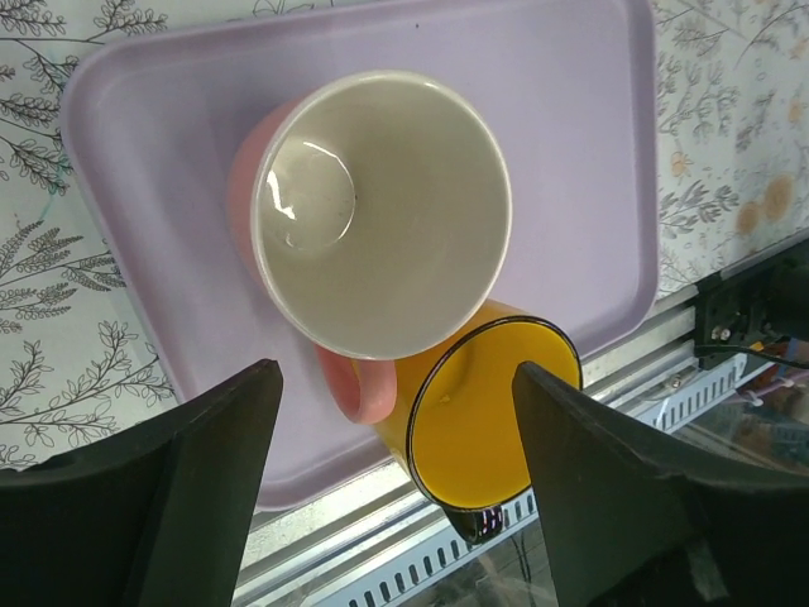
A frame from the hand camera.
**Question:** Is the gripper currently to the right of the yellow cup @ (488,405), so that it must move left? Yes or no?
**Answer:** No.

**Question:** How far must the jaws travel forward to reach the level of the lavender tray @ (596,125)?
**Answer:** Looks like 193 mm.

**Question:** Operator question: is the lavender tray @ (596,125) to the gripper's left in this view? Yes or no?
**Answer:** No.

**Question:** Still short of the yellow cup @ (488,405) after the jaws advance 70 mm straight ahead? Yes or no?
**Answer:** No.

